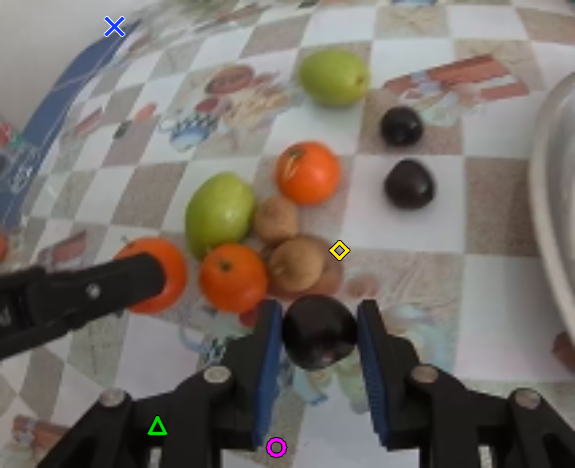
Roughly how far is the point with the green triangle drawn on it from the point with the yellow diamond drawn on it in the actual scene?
13.3 cm
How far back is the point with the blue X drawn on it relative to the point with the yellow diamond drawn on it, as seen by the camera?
39.2 cm
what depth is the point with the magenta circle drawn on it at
14.6 cm
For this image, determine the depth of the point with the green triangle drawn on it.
6.7 cm
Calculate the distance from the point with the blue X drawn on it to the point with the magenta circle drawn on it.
78.7 cm
